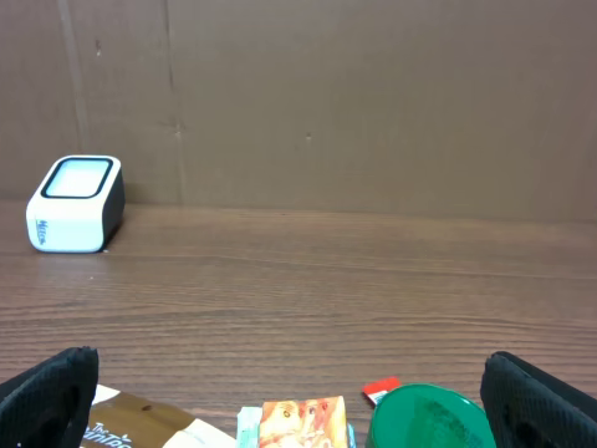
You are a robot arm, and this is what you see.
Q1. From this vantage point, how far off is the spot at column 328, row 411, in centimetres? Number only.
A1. 23.7

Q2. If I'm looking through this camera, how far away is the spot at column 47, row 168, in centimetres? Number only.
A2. 61.7

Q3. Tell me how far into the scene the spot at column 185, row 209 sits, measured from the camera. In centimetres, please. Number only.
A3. 61.5

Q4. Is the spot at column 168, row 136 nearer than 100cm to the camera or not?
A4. Yes

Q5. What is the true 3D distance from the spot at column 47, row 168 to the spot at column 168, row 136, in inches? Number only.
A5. 8.0

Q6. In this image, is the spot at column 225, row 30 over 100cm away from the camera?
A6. No

